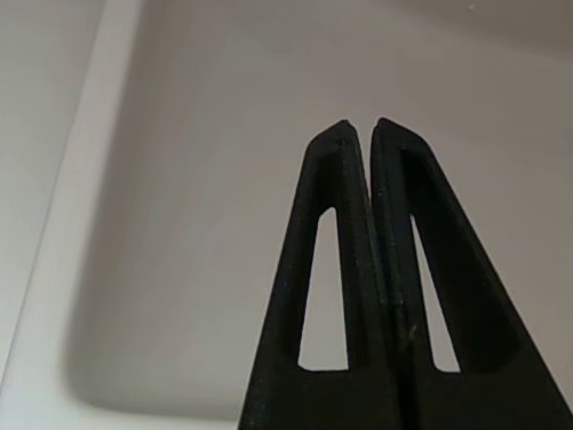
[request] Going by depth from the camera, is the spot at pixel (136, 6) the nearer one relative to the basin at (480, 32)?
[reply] Yes.
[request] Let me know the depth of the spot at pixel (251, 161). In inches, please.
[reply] 14 in.
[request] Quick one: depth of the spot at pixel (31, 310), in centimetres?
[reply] 24 cm.
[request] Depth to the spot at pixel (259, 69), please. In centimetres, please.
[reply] 37 cm.
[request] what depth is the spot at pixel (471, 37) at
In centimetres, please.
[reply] 43 cm.
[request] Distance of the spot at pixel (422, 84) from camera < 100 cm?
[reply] Yes.
